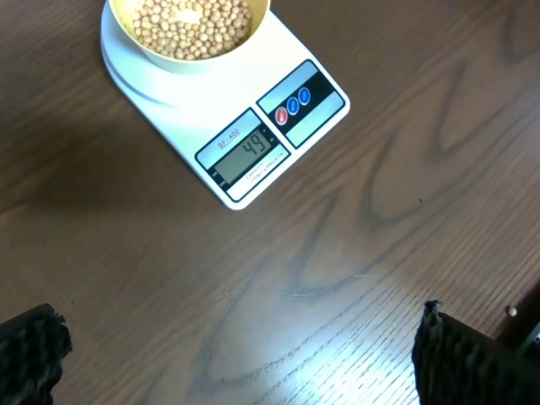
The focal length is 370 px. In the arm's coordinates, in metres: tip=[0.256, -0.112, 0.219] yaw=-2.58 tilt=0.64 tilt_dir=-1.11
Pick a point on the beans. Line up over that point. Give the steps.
Beans: pixel (190, 26)
Spot straight below the gripper: (221, 288)
Offset right in the picture: about -0.031 m
Offset up in the picture: about 0.211 m
Picture right, in the arm's axes = (cos(yaw), sin(yaw)) = (cos(-2.58), sin(-2.58)) = (-0.846, -0.533)
Picture up, in the arm's axes = (-sin(yaw), cos(yaw)) = (0.533, -0.846)
Move = offset right * picture right + offset up * picture up = -0.031 * (-0.846, -0.533) + 0.211 * (0.533, -0.846) = (0.139, -0.162) m
Goal = tip + move = (0.256, -0.112) + (0.139, -0.162) = (0.395, -0.274) m
Distance to move = sqrt(0.139^2 + (-0.162)^2) = 0.213 m
Lined up before the move (within 0.02 m)? 0.213 >= 0.02, so no
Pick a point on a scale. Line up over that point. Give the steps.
Scale: pixel (263, 124)
Spot straight below the gripper: (221, 288)
Offset right in the picture: about 0.034 m
Offset up in the picture: about 0.144 m
Picture right, in the arm's axes = (cos(yaw), sin(yaw)) = (cos(-2.58), sin(-2.58)) = (-0.846, -0.533)
Picture up, in the arm's axes = (-sin(yaw), cos(yaw)) = (0.533, -0.846)
Move = offset right * picture right + offset up * picture up = 0.034 * (-0.846, -0.533) + 0.144 * (0.533, -0.846) = (0.048, -0.140) m
Goal = tip + move = (0.256, -0.112) + (0.048, -0.140) = (0.304, -0.252) m
Distance to move = sqrt(0.048^2 + (-0.140)^2) = 0.148 m
Lined up before the move (within 0.02 m)? 0.148 >= 0.02, so no
